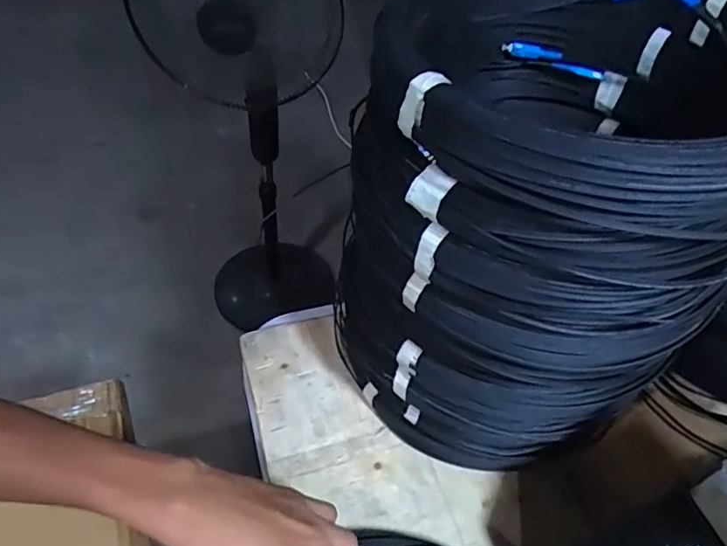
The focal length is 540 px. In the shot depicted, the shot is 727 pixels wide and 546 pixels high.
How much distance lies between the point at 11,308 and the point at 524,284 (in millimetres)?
1779

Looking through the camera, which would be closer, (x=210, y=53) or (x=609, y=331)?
(x=609, y=331)

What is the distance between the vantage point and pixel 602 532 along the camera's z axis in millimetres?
418

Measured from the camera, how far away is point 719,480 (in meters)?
0.346

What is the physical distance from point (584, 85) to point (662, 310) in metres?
0.254

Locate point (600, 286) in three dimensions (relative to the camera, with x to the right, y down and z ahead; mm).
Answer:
(153, 8, 350)

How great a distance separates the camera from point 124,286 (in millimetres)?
1696

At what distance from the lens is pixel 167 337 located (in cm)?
166.7

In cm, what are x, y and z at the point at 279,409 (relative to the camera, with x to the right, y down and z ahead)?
(-9.3, 15.0, 60.8)

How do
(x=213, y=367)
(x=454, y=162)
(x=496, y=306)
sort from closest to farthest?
(x=454, y=162) → (x=496, y=306) → (x=213, y=367)

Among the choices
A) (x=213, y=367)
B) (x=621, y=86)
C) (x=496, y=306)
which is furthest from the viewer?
(x=213, y=367)

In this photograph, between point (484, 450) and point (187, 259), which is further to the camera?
point (187, 259)

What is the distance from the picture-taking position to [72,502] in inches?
14.13

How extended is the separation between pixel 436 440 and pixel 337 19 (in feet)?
2.752

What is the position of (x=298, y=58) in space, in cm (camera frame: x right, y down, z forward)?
(-13.2, -43.4, 106.6)

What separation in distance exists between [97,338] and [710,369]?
1.585 meters

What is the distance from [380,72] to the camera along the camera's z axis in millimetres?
427

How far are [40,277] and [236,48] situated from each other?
1.144 metres

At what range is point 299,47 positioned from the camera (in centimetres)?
103.2

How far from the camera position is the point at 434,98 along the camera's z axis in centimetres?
31.6

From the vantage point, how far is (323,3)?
1051mm

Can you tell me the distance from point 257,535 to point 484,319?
0.214 metres
